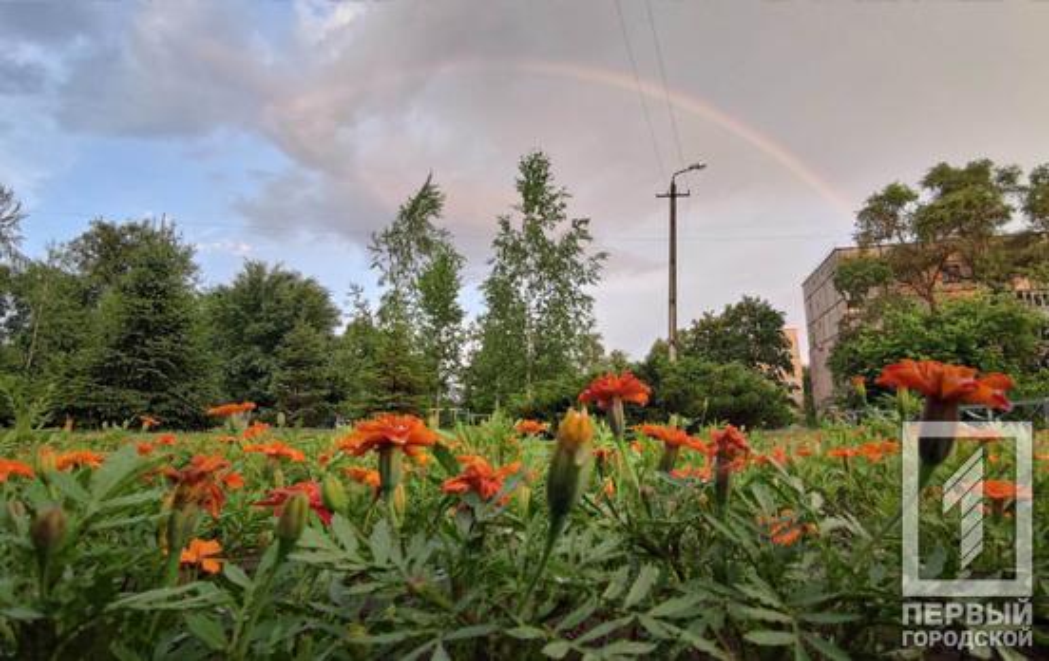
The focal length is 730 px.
Q1. please estimate depth for the orange marigold flower located at 949,382
Report lengths in cm. Roughly is fine. Say it as you would aloud.
A1. twenty-seven centimetres

Q2. depth of point 563,473
Report lengths in cm. Roughly is fine. Say it as you would aloud.
A2. twenty-six centimetres

Q3. Let me check the distance from point 563,473 to the orange marigold flower located at 949,382. Report lengths in cm. Roughly is fine. Say it as you would aloud.
A3. fifteen centimetres

